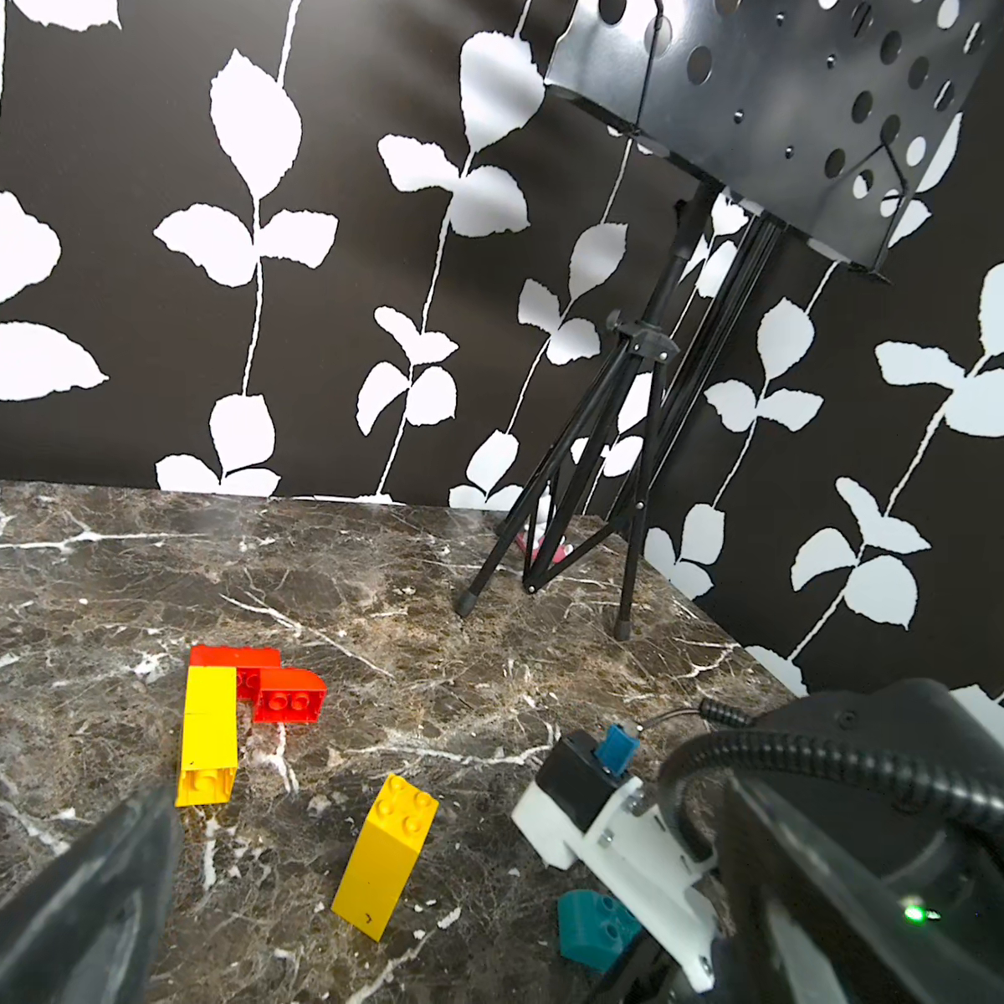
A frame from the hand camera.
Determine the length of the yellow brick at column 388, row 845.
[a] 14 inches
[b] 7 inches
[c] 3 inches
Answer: c
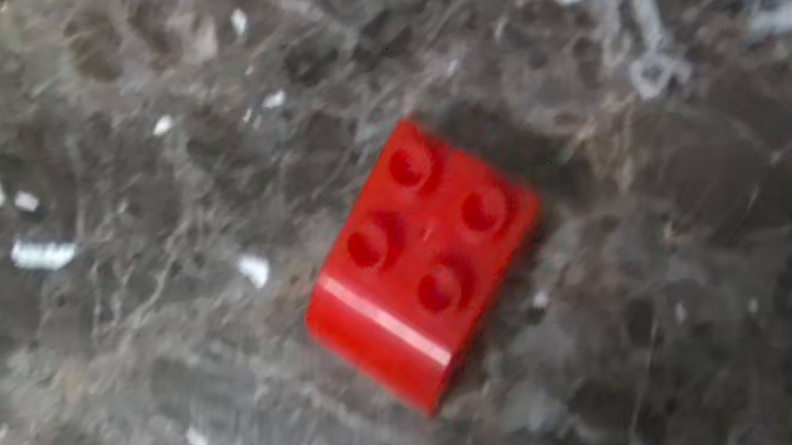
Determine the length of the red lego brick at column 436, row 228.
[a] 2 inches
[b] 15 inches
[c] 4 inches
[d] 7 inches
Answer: a
